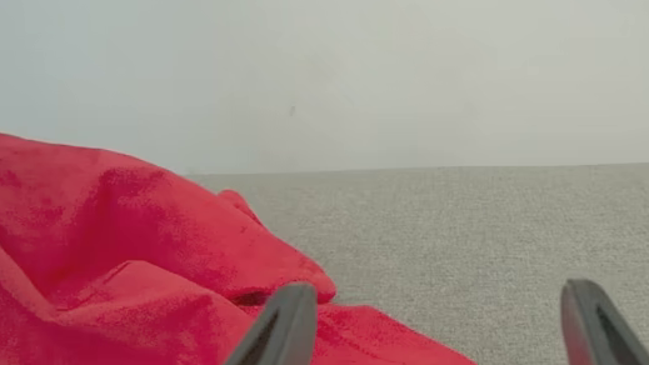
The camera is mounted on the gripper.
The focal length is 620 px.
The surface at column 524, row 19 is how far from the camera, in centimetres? 59.8 centimetres
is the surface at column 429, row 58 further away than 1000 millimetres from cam no
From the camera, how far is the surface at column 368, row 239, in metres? 0.354 metres
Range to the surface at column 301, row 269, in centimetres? 27.3 centimetres
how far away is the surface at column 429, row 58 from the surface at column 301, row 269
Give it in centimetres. 40.8 centimetres
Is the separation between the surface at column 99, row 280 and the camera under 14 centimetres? no
